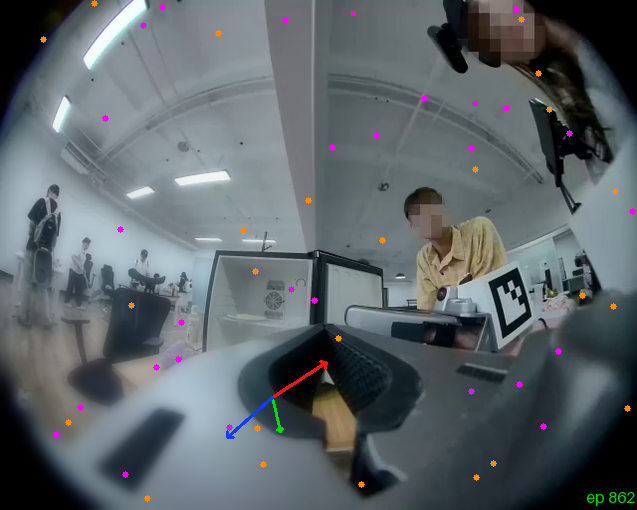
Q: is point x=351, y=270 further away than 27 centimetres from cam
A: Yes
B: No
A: A
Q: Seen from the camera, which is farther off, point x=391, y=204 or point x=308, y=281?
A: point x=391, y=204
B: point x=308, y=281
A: A
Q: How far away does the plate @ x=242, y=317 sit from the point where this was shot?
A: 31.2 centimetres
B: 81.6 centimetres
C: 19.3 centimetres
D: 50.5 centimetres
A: D
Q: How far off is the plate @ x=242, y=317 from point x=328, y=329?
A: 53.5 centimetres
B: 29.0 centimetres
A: A
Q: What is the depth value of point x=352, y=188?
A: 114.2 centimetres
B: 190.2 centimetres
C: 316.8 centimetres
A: C
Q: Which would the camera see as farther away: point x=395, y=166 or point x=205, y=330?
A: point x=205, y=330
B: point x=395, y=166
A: B
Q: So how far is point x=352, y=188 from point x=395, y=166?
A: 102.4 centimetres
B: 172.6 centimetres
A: A
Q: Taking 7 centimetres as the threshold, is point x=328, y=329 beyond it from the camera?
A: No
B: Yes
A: B
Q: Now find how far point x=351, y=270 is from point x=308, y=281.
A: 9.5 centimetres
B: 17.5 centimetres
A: B
